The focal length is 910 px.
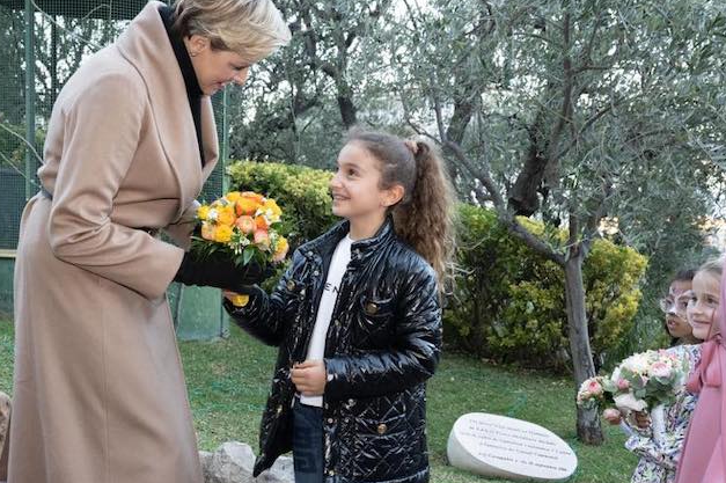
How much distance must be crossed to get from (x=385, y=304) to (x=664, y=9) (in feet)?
11.8

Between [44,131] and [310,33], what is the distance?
6.40 meters

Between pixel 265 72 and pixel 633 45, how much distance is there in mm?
8922

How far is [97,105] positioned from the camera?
2597mm

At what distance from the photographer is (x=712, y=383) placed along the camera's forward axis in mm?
3103

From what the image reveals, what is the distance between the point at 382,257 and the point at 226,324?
6178 millimetres

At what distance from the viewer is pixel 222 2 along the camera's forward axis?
2.80 meters

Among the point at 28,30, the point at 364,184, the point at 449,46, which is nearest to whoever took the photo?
the point at 364,184

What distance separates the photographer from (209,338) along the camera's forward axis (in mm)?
8795

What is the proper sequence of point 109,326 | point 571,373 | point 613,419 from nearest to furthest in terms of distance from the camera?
point 109,326, point 613,419, point 571,373

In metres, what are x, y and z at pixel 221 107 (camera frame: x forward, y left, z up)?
(9.25, 1.45, 1.36)

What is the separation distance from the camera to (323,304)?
10.6 feet

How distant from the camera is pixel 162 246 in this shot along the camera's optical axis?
108 inches

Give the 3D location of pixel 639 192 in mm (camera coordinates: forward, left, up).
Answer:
(6348, -1866, 323)

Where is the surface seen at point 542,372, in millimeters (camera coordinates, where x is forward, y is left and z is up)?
(9648, -1873, -1380)

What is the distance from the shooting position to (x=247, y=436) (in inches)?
228

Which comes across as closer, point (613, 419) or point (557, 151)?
point (613, 419)

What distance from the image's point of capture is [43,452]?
2.80 meters

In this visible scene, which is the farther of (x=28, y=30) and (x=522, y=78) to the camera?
(x=28, y=30)

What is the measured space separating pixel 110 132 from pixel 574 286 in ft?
16.8

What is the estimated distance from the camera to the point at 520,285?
931cm

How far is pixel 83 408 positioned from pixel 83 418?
3 centimetres

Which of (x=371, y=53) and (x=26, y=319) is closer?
(x=26, y=319)
